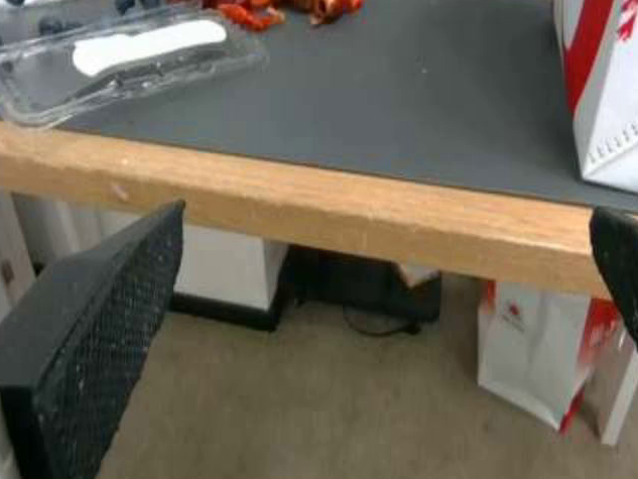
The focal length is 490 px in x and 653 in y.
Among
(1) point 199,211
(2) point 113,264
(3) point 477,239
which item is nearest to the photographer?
(2) point 113,264

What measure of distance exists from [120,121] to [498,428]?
1.035 m

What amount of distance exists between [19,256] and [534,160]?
50.87 inches

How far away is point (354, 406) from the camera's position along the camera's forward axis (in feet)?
3.866

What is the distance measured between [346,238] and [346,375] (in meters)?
0.981

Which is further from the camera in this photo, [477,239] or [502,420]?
[502,420]

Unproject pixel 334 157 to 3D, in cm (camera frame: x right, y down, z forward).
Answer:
(1.0, -4.0, 31.6)

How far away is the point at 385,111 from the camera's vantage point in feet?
1.183

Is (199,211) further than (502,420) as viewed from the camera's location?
No

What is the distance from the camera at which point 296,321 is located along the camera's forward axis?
1341 mm

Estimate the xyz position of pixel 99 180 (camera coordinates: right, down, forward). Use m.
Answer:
(-0.139, -0.029, 0.312)

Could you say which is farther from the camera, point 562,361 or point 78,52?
point 562,361

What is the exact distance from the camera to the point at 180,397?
120.8cm

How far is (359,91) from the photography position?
15.10 inches

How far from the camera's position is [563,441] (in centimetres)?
110.6

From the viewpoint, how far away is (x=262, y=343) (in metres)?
1.297

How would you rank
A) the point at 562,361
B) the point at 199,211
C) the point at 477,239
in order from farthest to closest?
the point at 562,361
the point at 199,211
the point at 477,239

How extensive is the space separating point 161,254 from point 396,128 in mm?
259

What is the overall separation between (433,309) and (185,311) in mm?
674

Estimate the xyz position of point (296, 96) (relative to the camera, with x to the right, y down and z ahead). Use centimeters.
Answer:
(-1.7, -8.4, 37.9)

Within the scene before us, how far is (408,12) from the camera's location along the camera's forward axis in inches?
20.94

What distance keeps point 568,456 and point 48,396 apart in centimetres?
123.1

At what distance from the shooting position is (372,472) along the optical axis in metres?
1.077
